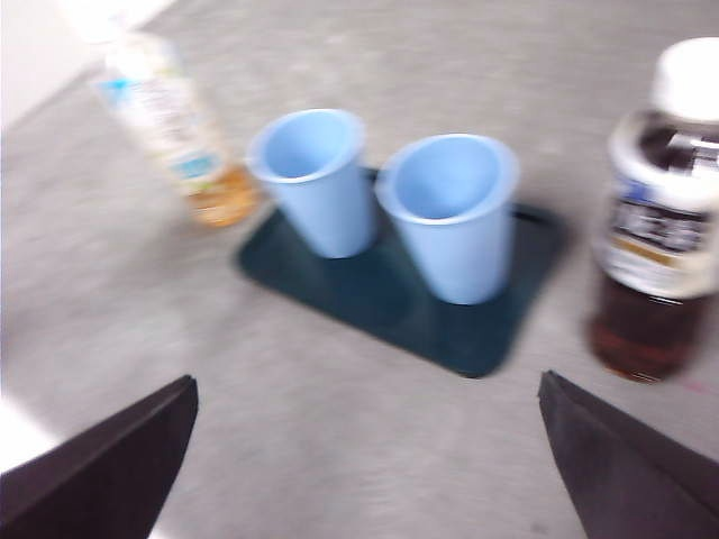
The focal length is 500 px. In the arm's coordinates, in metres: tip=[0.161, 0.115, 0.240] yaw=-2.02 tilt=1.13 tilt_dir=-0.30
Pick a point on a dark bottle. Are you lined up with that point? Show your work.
Dark bottle: pixel (657, 253)
Spot straight below the gripper: below the image
Offset right in the image ≈ 0.109 m
Offset up in the image ≈ 0.103 m
Image right, in the arm's axes = (cos(yaw), sin(yaw)) = (cos(-2.02), sin(-2.02)) = (-0.434, -0.901)
Image up, in the arm's axes = (-sin(yaw), cos(yaw)) = (0.901, -0.434)
Move = offset right × image right + offset up × image up = 0.109 × (-0.434, -0.901) + 0.103 × (0.901, -0.434) = (0.045, -0.143) m
New position = tip + move = (0.161, 0.115) + (0.045, -0.143) = (0.206, -0.028) m
Length of the move = √(0.045² + (-0.143)²) = 0.150 m
Lined up (within 0.02 m)? 0.150 ≥ 0.02, so no
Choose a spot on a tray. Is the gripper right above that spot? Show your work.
Tray: pixel (373, 291)
Spot straight below the gripper: below the image
Offset right in the image ≈ -0.058 m
Offset up in the image ≈ 0.207 m
Image right, in the arm's axes = (cos(yaw), sin(yaw)) = (cos(-2.02), sin(-2.02)) = (-0.434, -0.901)
Image up, in the arm's axes = (-sin(yaw), cos(yaw)) = (0.901, -0.434)
Move = offset right × image right + offset up × image up = -0.058 × (-0.434, -0.901) + 0.207 × (0.901, -0.434) = (0.212, -0.038) m
New position = tip + move = (0.161, 0.115) + (0.212, -0.038) = (0.373, 0.077) m
Length of the move = √(0.212² + (-0.038)²) = 0.215 m
Lined up (within 0.02 m)? 0.215 ≥ 0.02, so no
